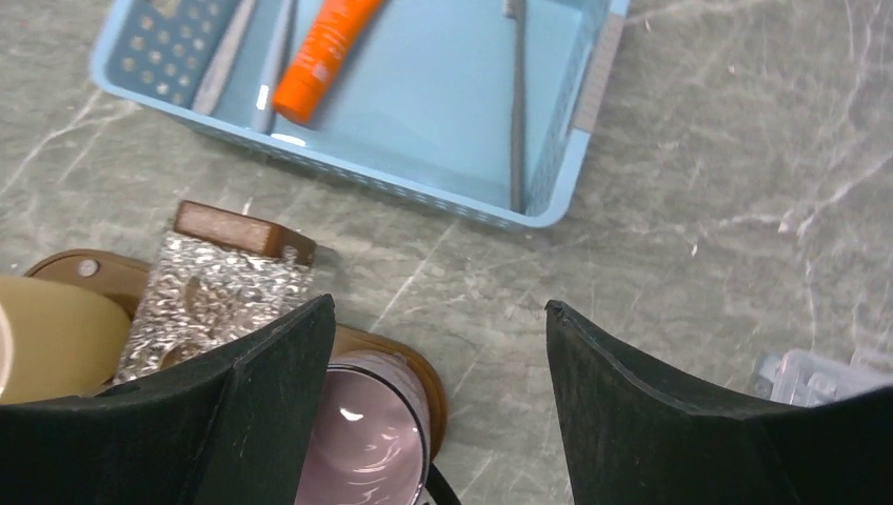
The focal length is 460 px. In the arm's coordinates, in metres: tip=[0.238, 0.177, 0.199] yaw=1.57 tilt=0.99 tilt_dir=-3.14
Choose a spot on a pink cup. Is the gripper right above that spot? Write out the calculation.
Pink cup: at (366, 460)
Where the gripper would land: (451, 307)
Gap right in the image ≈ -0.052 m
Gap up in the image ≈ -0.097 m
Image right, in the arm's axes = (cos(yaw), sin(yaw)) = (cos(1.57), sin(1.57)) = (0.001, 1.000)
Image up, in the arm's axes = (-sin(yaw), cos(yaw)) = (-1.000, 0.001)
Move = gap right × image right + gap up × image up = -0.052 × (0.001, 1.000) + (-0.097) × (-1.000, 0.001) = (0.097, -0.052) m
New position = tip + move = (0.238, 0.177) + (0.097, -0.052) = (0.335, 0.125) m
Length of the move = √(0.097² + (-0.052)²) = 0.110 m
Lined up (within 0.02 m)? 0.110 ≥ 0.02, so no
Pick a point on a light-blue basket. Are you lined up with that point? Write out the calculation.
Light-blue basket: at (408, 130)
Where the gripper would land: (451, 307)
Gap right in the image ≈ -0.033 m
Gap up in the image ≈ 0.135 m
Image right, in the arm's axes = (cos(yaw), sin(yaw)) = (cos(1.57), sin(1.57)) = (0.001, 1.000)
Image up, in the arm's axes = (-sin(yaw), cos(yaw)) = (-1.000, 0.001)
Move = gap right × image right + gap up × image up = -0.033 × (0.001, 1.000) + 0.135 × (-1.000, 0.001) = (-0.135, -0.033) m
New position = tip + move = (0.238, 0.177) + (-0.135, -0.033) = (0.103, 0.144) m
Length of the move = √((-0.135)² + (-0.033)²) = 0.139 m
Lined up (within 0.02 m)? 0.139 ≥ 0.02, so no
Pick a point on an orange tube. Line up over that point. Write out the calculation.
Orange tube: at (349, 21)
Where the gripper would land: (451, 307)
Gap right in the image ≈ -0.076 m
Gap up in the image ≈ 0.212 m
Image right, in the arm's axes = (cos(yaw), sin(yaw)) = (cos(1.57), sin(1.57)) = (0.001, 1.000)
Image up, in the arm's axes = (-sin(yaw), cos(yaw)) = (-1.000, 0.001)
Move = gap right × image right + gap up × image up = -0.076 × (0.001, 1.000) + 0.212 × (-1.000, 0.001) = (-0.212, -0.076) m
New position = tip + move = (0.238, 0.177) + (-0.212, -0.076) = (0.026, 0.101) m
Length of the move = √((-0.212)² + (-0.076)²) = 0.225 m
Lined up before moving (within 0.02 m)? 0.225 ≥ 0.02, so no
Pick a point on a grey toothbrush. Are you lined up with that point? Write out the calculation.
Grey toothbrush: at (519, 110)
Where the gripper would land: (451, 307)
Gap right in the image ≈ 0.053 m
Gap up in the image ≈ 0.151 m
Image right, in the arm's axes = (cos(yaw), sin(yaw)) = (cos(1.57), sin(1.57)) = (0.001, 1.000)
Image up, in the arm's axes = (-sin(yaw), cos(yaw)) = (-1.000, 0.001)
Move = gap right × image right + gap up × image up = 0.053 × (0.001, 1.000) + 0.151 × (-1.000, 0.001) = (-0.151, 0.053) m
New position = tip + move = (0.238, 0.177) + (-0.151, 0.053) = (0.087, 0.230) m
Length of the move = √((-0.151)² + 0.053²) = 0.160 m
Lined up (within 0.02 m)? 0.160 ≥ 0.02, so no
